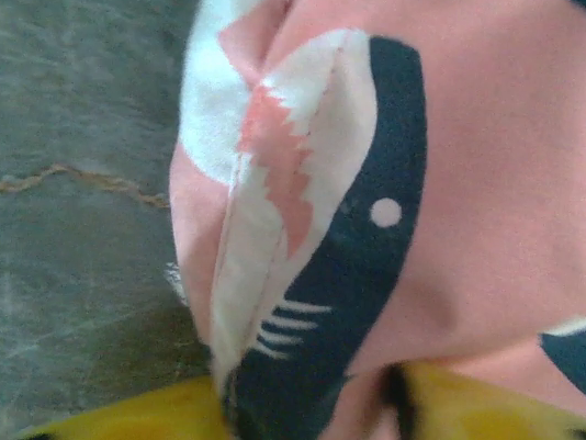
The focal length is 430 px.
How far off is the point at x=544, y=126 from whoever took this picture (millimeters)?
81 mm
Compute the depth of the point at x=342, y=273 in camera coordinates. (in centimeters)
8.0 cm
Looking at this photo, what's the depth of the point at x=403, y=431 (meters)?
0.078 m
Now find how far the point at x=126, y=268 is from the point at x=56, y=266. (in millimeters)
11 mm
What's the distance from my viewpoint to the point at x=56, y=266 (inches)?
2.9 in
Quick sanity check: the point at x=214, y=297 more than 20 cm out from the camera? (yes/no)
No
